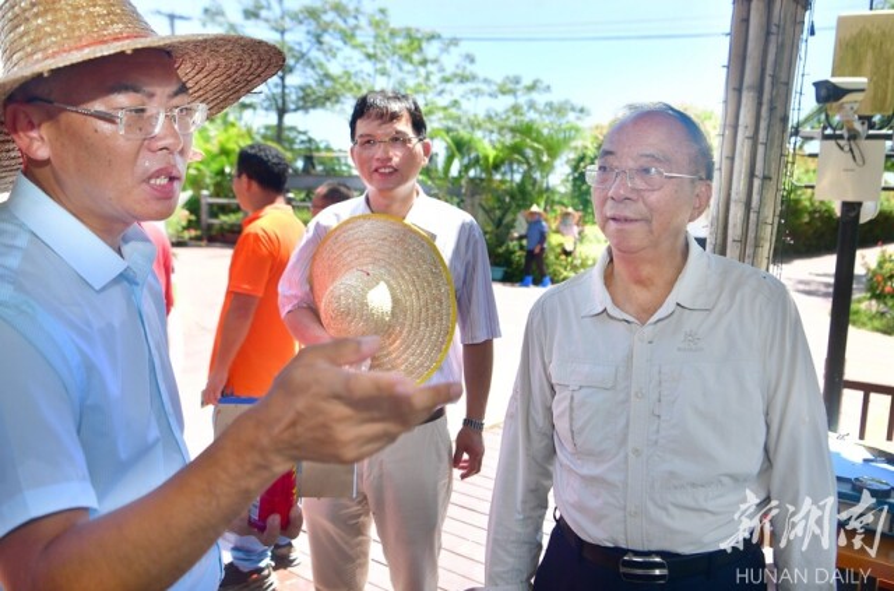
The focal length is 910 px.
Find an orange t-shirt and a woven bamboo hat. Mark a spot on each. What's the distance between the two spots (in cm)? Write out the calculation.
Orange t-shirt: at (264, 285), depth ≈ 275.2 cm
Woven bamboo hat: at (386, 292), depth ≈ 183.9 cm
Difference across the image ≈ 42.9 cm
Depth difference = 275.2 − 183.9 = 91.3 cm
Straight-line distance = √(difference across the image² + depth difference²) = √(42.9² + 91.3²) = 100.9 cm
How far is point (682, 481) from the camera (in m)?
1.794
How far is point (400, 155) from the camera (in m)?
2.300
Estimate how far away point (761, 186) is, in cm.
258.9
